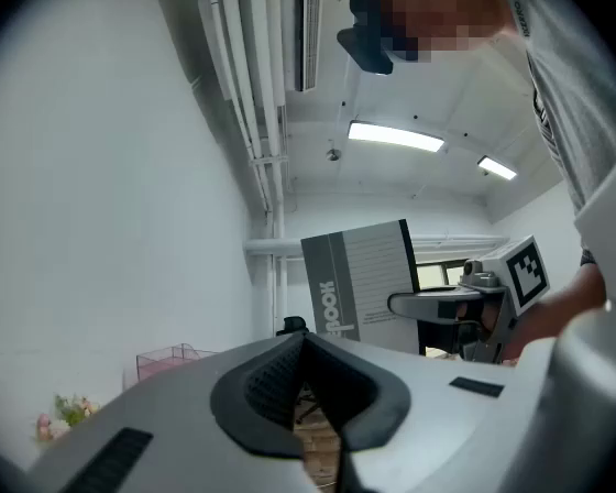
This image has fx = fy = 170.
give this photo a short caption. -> a gripper holding up a notebook in a white room
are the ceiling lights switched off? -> no, the ceiling lights are on.
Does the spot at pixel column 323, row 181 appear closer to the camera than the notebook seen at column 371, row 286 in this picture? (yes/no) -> No.
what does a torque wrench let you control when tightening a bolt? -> how much twisting force is applied
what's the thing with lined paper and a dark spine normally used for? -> writing notes
